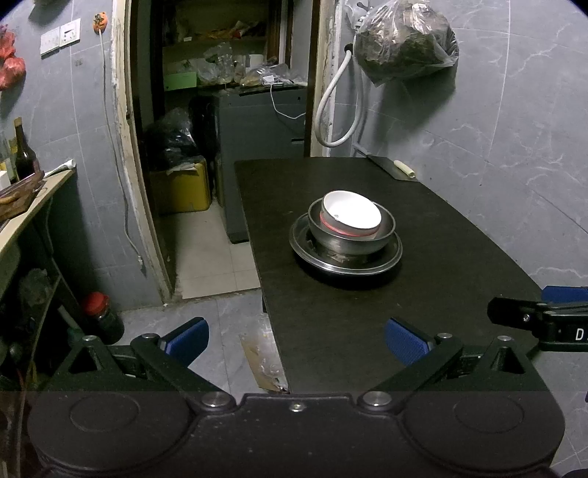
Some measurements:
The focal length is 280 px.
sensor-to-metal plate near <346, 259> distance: 14.4in
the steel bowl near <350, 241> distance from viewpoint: 13.7in
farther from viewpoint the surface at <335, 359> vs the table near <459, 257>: the table near <459, 257>
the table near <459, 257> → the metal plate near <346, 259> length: 9.3in
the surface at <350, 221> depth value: 14.3in
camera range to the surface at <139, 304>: 47.1in
